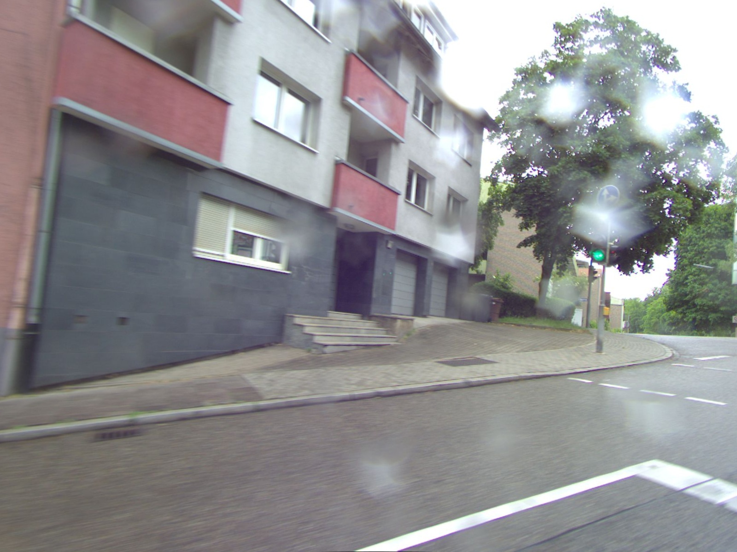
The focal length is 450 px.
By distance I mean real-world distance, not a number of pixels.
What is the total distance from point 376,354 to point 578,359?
4603mm

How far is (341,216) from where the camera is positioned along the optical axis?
39.4 ft

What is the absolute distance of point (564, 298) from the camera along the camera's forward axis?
28078mm

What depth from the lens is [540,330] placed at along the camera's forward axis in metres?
14.9

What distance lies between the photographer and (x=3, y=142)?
21.0 feet

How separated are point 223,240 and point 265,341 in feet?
7.66

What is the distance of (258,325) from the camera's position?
9.74 meters

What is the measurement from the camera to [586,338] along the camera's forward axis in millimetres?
13530

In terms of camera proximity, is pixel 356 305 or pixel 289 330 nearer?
pixel 289 330

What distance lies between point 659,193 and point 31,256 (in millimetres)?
17137

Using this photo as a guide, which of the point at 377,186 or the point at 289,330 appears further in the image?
the point at 377,186

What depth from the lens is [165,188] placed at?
788 cm

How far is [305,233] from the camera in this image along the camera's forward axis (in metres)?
10.8

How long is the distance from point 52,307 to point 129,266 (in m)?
1.21

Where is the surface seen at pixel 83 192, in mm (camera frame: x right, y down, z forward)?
(-4259, -1208, 6885)

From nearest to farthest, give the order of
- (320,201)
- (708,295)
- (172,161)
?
1. (172,161)
2. (320,201)
3. (708,295)

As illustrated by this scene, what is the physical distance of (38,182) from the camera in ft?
21.4

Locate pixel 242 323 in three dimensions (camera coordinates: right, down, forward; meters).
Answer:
(-2.60, 0.95, 9.44)

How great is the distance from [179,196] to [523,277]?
1278 inches

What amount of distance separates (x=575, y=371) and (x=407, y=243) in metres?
7.18

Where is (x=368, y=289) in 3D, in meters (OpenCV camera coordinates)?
(0.00, 0.38, 13.21)

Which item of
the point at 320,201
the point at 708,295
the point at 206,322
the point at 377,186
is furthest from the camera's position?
the point at 708,295

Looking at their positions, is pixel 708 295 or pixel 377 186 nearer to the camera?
pixel 377 186
